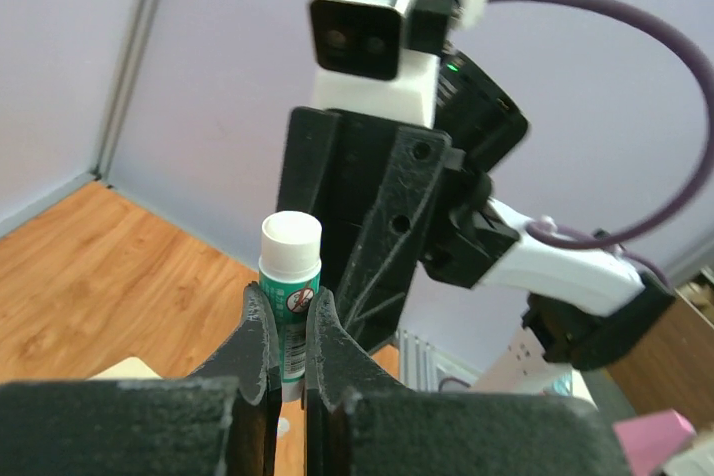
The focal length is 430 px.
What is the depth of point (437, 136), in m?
0.181
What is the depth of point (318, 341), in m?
0.096
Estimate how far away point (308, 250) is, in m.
0.121
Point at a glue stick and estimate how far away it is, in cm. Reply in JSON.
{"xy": [289, 260], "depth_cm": 12.0}
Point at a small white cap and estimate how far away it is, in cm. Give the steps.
Position in the image: (292, 229)
Endpoints: (289, 275), (292, 211)
Apparent size = sqrt((292 - 289)^2 + (275 - 211)^2) = 64 px
Physical size: about 1.9 cm
Distance from the camera = focal length * physical size / apparent size = 430 * 1.9 / 64 = 12.8 cm
